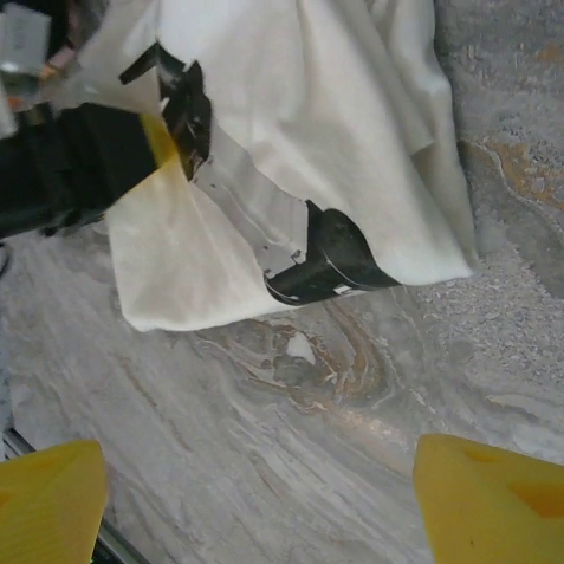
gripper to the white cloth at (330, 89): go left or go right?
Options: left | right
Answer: right
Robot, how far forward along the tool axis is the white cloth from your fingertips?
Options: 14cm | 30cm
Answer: 14cm
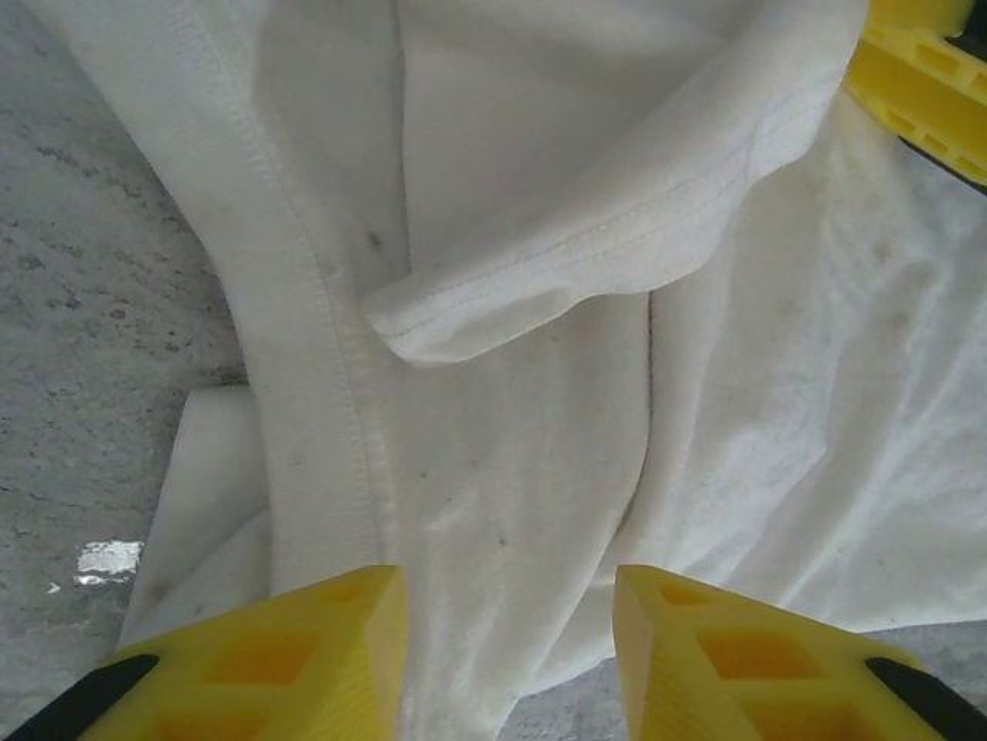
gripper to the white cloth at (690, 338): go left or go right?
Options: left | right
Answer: right
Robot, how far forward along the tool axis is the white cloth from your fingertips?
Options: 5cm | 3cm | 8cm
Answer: 8cm
